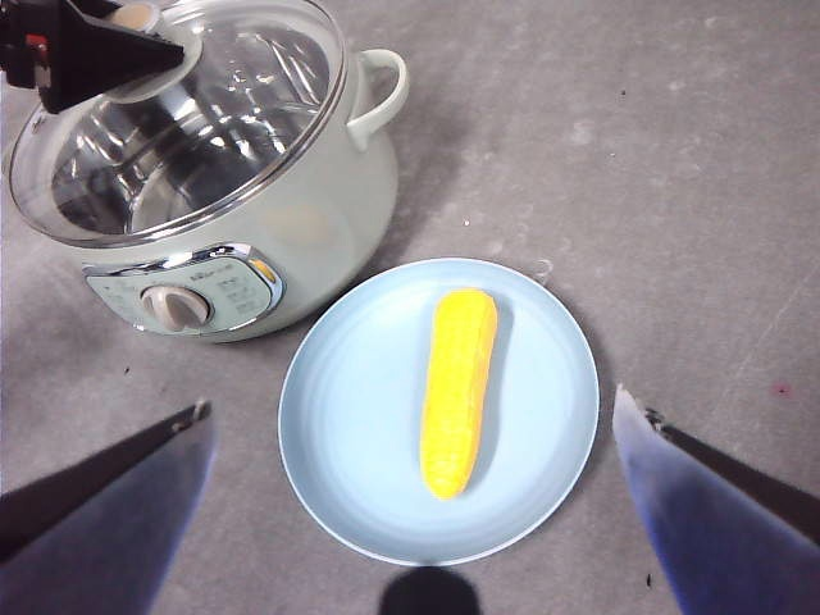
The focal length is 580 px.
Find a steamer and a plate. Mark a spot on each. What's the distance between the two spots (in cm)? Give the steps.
Steamer: pixel (322, 206), depth ≈ 36.0 cm
Plate: pixel (359, 424), depth ≈ 37.6 cm
Gap across the image ≈ 14.1 cm
Depth gap = 37.6 - 36.0 = 1.6 cm
Total distance = sqrt(gap across the image^2 + depth gap^2) = sqrt(14.1^2 + 1.6^2) = 14.2 cm
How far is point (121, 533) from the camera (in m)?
0.093
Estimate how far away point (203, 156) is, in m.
0.482
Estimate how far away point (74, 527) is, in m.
0.082
